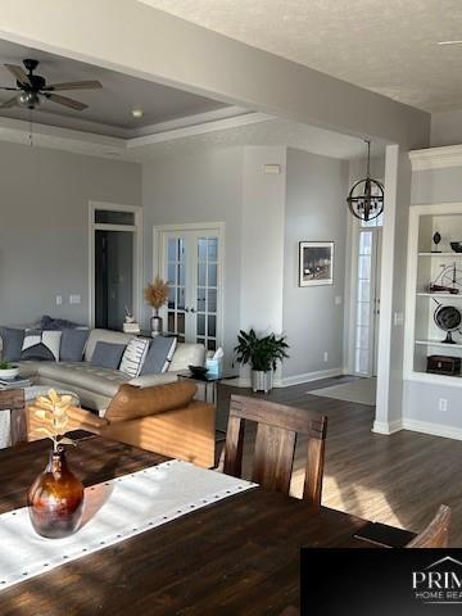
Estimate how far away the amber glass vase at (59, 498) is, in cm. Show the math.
Endpoints: (57, 447), (56, 538)
Physical span ≈ 24.1 cm
Apparent span = √((57 − 56)² + (538 − 447)²) = 91 px
Focal length ≈ 610 px
Distance from the camera = focal length × physical span ÷ apparent span = 610 × 24.1 ÷ 91 = 161.5 cm
